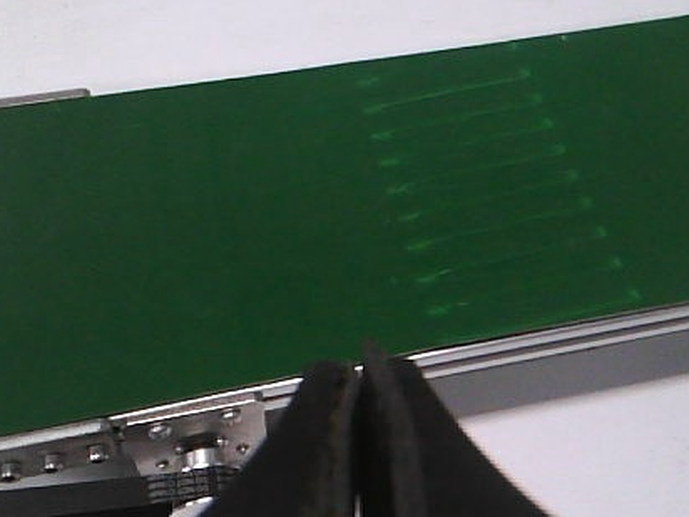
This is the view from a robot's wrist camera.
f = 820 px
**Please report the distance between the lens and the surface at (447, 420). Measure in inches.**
about 3.9in

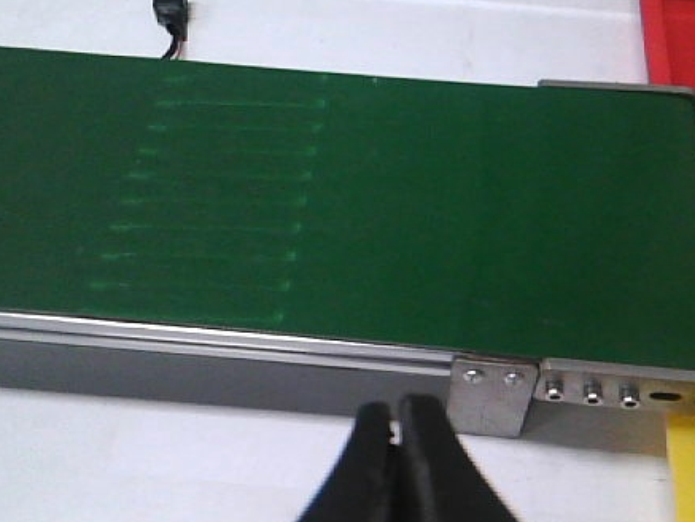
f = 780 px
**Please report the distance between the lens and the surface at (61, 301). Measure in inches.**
about 12.5in

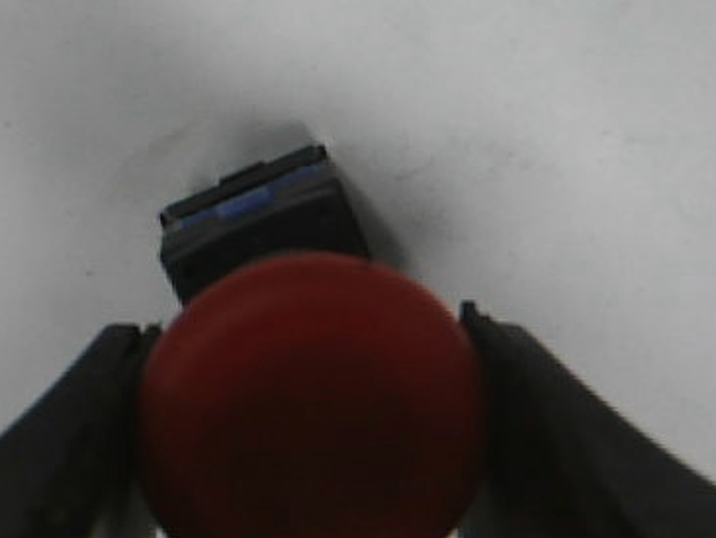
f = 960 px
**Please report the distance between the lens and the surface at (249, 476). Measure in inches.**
about 4.2in

